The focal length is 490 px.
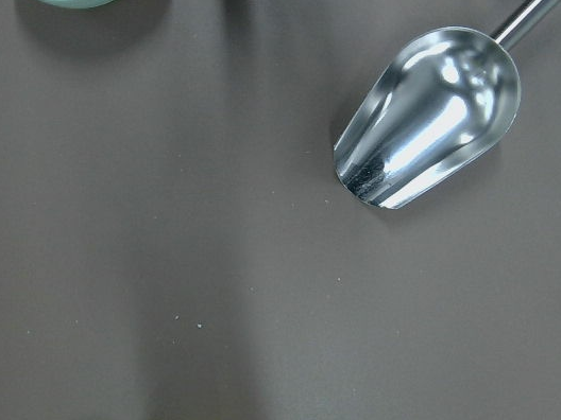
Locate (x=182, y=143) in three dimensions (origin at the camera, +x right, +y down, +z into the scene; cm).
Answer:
(-8.1, -5.5, 40.1)

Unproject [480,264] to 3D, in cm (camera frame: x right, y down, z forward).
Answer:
(15.7, 4.3, 39.3)

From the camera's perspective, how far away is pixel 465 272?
1.289 feet

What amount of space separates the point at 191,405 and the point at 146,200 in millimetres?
168

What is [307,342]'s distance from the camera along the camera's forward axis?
394 millimetres

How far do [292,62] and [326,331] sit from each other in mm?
220

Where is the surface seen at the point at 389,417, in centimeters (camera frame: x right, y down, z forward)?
(8.5, 16.1, 39.1)

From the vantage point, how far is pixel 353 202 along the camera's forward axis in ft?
1.30

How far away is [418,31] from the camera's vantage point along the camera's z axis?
39.9 cm

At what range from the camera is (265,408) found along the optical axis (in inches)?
15.49

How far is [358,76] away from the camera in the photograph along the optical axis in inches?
15.72

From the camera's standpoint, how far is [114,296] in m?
0.40

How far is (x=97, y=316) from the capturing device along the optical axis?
39.8 cm

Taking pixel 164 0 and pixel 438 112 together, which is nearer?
pixel 438 112

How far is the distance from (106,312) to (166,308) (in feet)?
0.16

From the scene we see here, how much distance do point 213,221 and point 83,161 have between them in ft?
0.39

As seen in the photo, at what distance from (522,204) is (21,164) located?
408 mm

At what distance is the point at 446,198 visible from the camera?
1.295 ft

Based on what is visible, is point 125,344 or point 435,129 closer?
point 435,129

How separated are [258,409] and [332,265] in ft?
0.42
